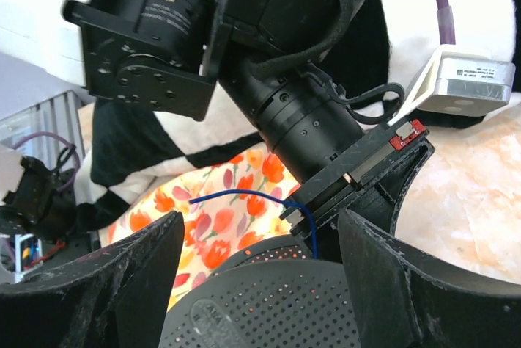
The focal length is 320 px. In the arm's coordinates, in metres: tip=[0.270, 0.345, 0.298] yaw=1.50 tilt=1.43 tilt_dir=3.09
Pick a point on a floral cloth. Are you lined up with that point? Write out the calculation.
Floral cloth: pixel (231, 221)
Where the gripper would land if it went straight down: (294, 312)
Gap right in the picture ≈ -0.075 m
Gap up in the picture ≈ 0.104 m
Picture right, in the arm's axes = (cos(yaw), sin(yaw)) = (cos(1.50), sin(1.50)) = (0.071, 0.997)
Picture up, in the arm's axes = (-sin(yaw), cos(yaw)) = (-0.997, 0.071)
Move = gap right × picture right + gap up × picture up = -0.075 × (0.071, 0.997) + 0.104 × (-0.997, 0.071) = (-0.109, -0.067) m
Target = tip + move = (0.270, 0.345) + (-0.109, -0.067) = (0.161, 0.278) m
Distance to move = √((-0.109)² + (-0.067)²) = 0.128 m
Lined up (within 0.02 m)? 0.128 ≥ 0.02, so no
